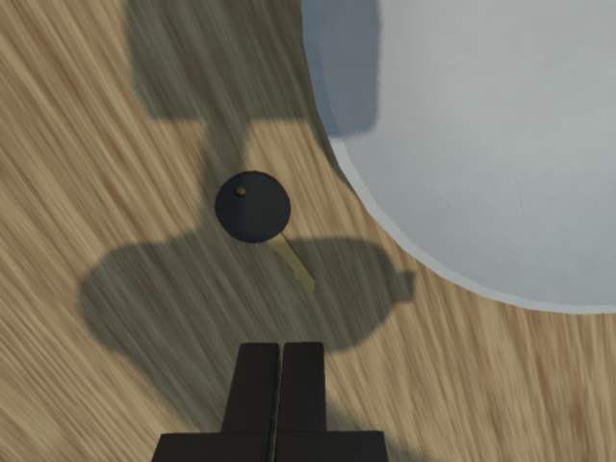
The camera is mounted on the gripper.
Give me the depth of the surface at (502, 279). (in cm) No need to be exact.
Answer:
Looks like 12 centimeters.
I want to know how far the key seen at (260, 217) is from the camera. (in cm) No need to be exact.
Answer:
16 centimeters from the camera.
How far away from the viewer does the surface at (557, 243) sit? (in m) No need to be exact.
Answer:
Around 0.13 meters.
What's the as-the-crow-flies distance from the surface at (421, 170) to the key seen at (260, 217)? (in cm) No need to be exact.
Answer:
That's roughly 6 centimeters.
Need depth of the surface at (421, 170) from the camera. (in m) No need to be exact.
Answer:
Its depth is about 0.13 meters.
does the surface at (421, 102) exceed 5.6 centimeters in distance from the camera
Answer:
yes
